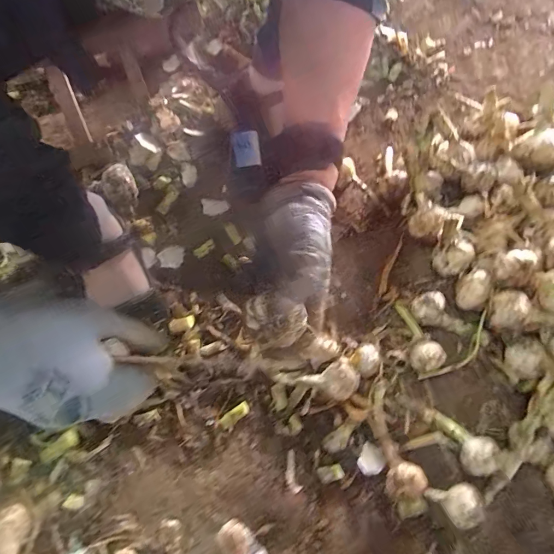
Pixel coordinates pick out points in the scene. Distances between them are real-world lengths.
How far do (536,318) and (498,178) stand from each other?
0.20m

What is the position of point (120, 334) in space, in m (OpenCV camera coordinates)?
(-0.106, 0.039, 0.246)

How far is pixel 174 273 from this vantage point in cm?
47.7

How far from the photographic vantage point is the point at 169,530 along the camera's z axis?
366 mm

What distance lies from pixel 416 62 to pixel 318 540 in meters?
0.70

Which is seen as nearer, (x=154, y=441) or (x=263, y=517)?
(x=263, y=517)

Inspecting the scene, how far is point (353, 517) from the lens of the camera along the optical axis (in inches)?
14.39

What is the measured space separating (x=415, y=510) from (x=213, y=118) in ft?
1.88

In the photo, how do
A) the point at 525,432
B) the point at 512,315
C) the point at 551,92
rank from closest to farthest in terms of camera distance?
the point at 525,432 → the point at 512,315 → the point at 551,92

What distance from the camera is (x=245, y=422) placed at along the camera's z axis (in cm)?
40.4

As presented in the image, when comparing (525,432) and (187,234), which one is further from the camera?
(187,234)

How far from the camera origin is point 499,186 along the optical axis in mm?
475

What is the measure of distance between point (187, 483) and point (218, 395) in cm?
9.3

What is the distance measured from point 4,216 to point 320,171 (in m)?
0.26

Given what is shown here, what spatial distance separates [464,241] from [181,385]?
381 mm

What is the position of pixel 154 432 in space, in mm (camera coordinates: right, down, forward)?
(-136, 173, 404)

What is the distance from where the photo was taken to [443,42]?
632 millimetres

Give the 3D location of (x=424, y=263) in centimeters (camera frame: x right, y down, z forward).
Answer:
(19.4, -1.8, 47.7)

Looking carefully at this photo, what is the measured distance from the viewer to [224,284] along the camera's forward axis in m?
0.47

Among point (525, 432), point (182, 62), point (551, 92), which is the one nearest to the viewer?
point (525, 432)

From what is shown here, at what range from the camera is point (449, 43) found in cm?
63.6

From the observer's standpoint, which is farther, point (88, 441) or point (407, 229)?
point (407, 229)

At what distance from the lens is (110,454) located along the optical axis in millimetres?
399
